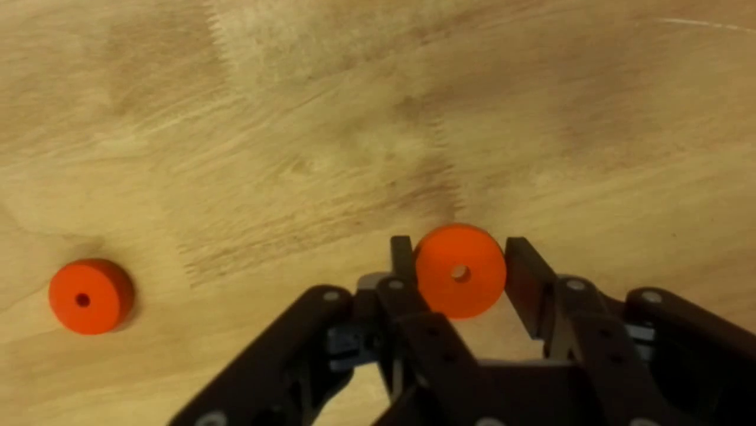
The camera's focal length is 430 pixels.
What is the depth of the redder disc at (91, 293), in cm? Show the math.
Actual size ≈ 3.7 cm
Endpoints: (91, 258), (91, 335)
Size in the image = 335 - 258 = 77 px
Distance = focal length · actual size / size in the image = 430 · 3.7 / 77 = 20.7 cm
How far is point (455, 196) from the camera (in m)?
0.19
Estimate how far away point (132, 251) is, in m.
0.21
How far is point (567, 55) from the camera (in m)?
0.18
